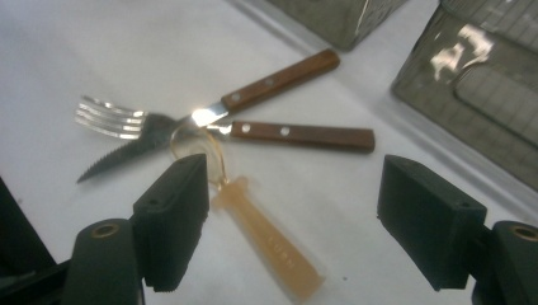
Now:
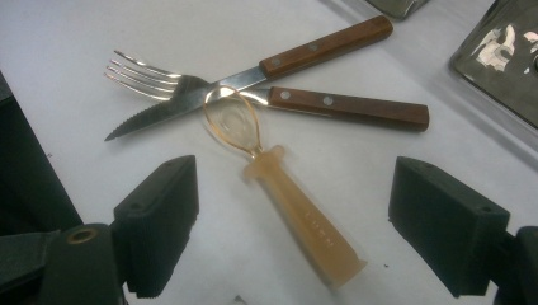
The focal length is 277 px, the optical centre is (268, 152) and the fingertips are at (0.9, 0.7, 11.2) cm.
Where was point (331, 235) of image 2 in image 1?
[292, 256]
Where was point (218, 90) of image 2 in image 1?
[184, 127]
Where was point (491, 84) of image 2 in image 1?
[427, 105]
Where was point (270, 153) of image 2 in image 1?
[235, 183]
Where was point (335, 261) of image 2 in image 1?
[297, 279]
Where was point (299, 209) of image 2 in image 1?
[263, 234]
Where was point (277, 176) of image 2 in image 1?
[242, 204]
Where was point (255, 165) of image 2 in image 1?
[222, 196]
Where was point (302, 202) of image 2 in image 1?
[266, 228]
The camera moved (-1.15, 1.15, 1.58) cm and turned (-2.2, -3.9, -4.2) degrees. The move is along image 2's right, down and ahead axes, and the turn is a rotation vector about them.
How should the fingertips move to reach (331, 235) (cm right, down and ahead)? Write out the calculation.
Match in image 1: (292, 256)
Lens distortion: small
With the camera's turn undone = (292, 256) rotated by (2.2, 3.9, 4.2) degrees = (303, 247)
Parallax in x = 303 - 331 = -28 px
Pixels from centre = 303 - 268 = 35 px
Depth = (focal length × move right - pixels from centre × move ahead) / parallax = (277 × (-1.15) - 35 × 1.58) / (-28) = (-318.55 - 55.3) / (-28) = -373.85 / (-28) = 13.4 cm
Right of the camera = (x - centre x) × depth / focal length = (331 - 268) × 13.4 / 277 = 3.0 cm
Down from the camera = (y - centre y) × depth / focal length = (235 - 152) × 13.4 / 277 = 4.0 cm
Offset = (right, down, depth) - fingertips = (3.0, 4.0, 13.4) - (0.9, 0.7, 11.2) = (2.1, 3.3, 2.2) cm
Is that point where the fingertips would close? no
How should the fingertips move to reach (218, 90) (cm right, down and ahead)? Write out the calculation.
Match in image 1: (184, 127)
Lens distortion: small
With the camera's turn undone = (184, 127) rotated by (2.2, 3.9, 4.2) degrees = (206, 111)
Parallax in y = 111 - 90 = 21 px
Pixels from centre = 111 - 152 = -41 px
Depth = (focal length × move down - pixels from centre × move ahead) / parallax = (277 × 1.15 - (-41) × 1.58) / 21 = (318.55 - (-64.78)) / 21 = 383.33 / 21 = 18.3 cm
Right of the camera = (x - centre x) × depth / focal length = (218 - 268) × 18.3 / 277 = -3.3 cm
Down from the camera = (y - centre y) × depth / focal length = (90 - 152) × 18.3 / 277 = -4.1 cm
Offset = (right, down, depth) - fingertips = (-3.3, -4.1, 18.3) - (0.9, 0.7, 11.2) = (-4.2, -4.8, 7.1) cm
Is that point where the fingertips would close? no
